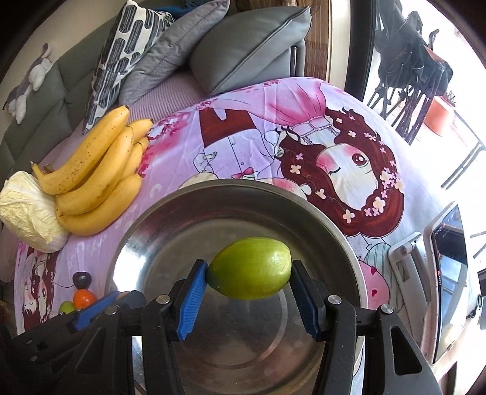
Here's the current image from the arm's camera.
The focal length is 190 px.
Input: I'm curious how wide the green fruit near column 252, row 268 is.
[A] 16.9 cm [B] 31.0 cm [C] 9.3 cm [D] 5.1 cm
Output: D
Input: closer one? the steel bowl / the green fruit near column 252, row 268
[A] the green fruit [B] the steel bowl
Output: A
